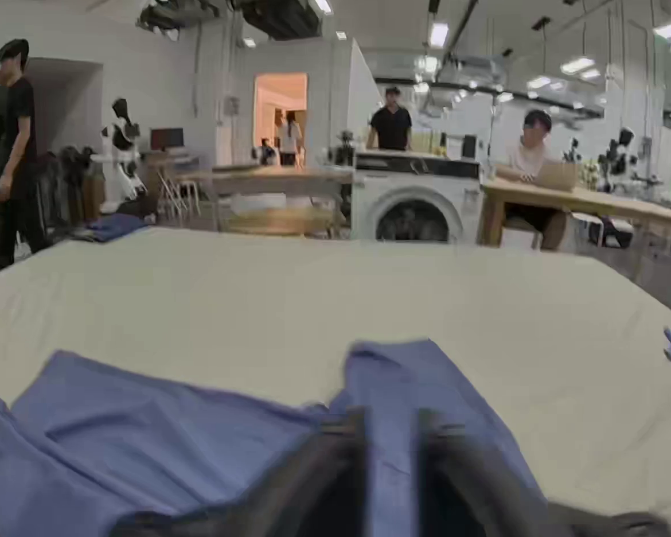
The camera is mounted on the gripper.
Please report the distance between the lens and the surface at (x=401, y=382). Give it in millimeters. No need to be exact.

about 390 mm

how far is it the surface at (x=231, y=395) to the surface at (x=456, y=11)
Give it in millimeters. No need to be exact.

about 9426 mm

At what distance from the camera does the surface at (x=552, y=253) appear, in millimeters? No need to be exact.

about 941 mm

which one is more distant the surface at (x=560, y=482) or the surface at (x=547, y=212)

the surface at (x=547, y=212)

